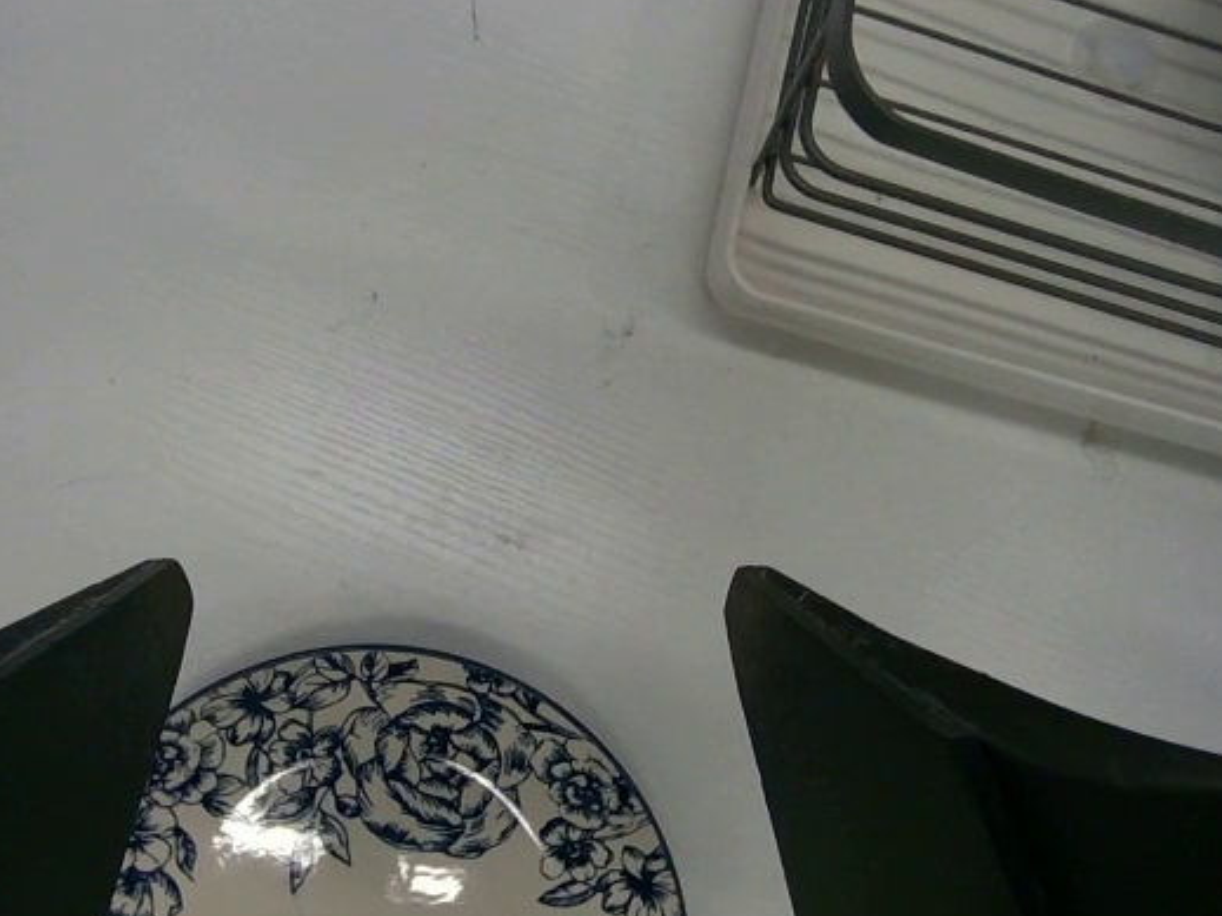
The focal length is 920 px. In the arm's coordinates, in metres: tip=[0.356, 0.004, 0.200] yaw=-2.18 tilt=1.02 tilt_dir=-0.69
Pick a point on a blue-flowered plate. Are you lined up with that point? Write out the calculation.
Blue-flowered plate: pixel (384, 837)
Where the gripper would land if lowered vertically: (416, 588)
Gap right in the picture ≈ -0.010 m
Gap up in the picture ≈ -0.084 m
Picture right, in the arm's axes = (cos(yaw), sin(yaw)) = (cos(-2.18), sin(-2.18)) = (-0.572, -0.820)
Picture up, in the arm's axes = (-sin(yaw), cos(yaw)) = (0.820, -0.572)
Move = gap right · picture right + gap up · picture up = -0.010 · (-0.572, -0.820) + (-0.084) · (0.820, -0.572) = (-0.063, 0.056) m
New position = tip + move = (0.356, 0.004) + (-0.063, 0.056) = (0.293, 0.060) m
Distance to move = √((-0.063)² + 0.056²) = 0.084 m
Lined up (within 0.02 m)? 0.084 ≥ 0.02, so no
